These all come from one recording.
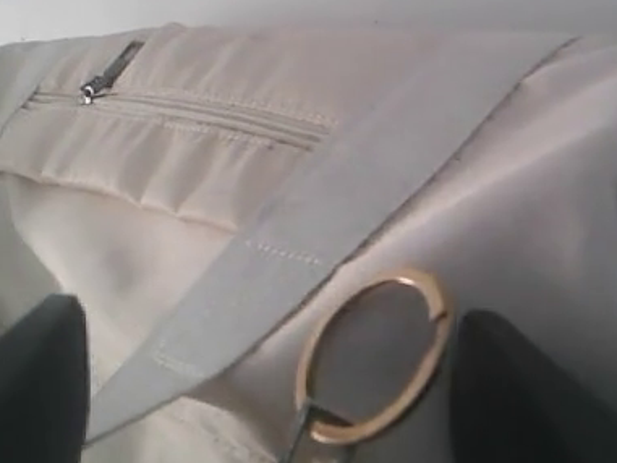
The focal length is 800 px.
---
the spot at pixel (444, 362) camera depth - 12.3 cm
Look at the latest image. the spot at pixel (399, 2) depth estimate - 30.5 cm
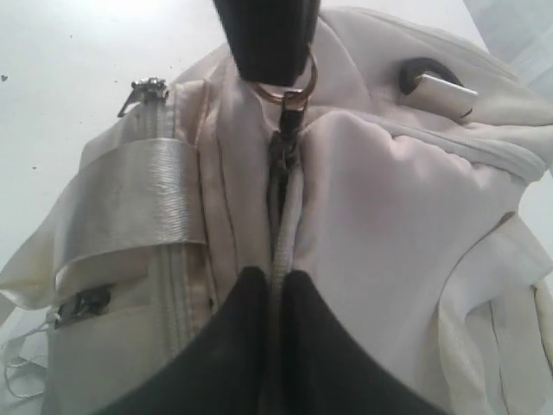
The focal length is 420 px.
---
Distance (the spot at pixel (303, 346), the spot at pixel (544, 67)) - 81.8 cm
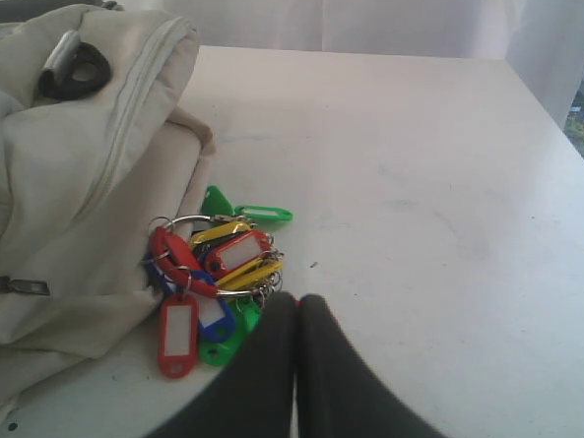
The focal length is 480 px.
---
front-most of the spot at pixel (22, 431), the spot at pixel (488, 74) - the spot at pixel (22, 431)
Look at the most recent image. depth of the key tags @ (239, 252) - 33.6 cm
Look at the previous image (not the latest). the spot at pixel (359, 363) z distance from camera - 7.4 cm
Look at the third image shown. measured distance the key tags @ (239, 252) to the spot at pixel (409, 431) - 27.5 cm
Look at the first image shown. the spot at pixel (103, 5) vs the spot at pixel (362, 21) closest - the spot at pixel (362, 21)
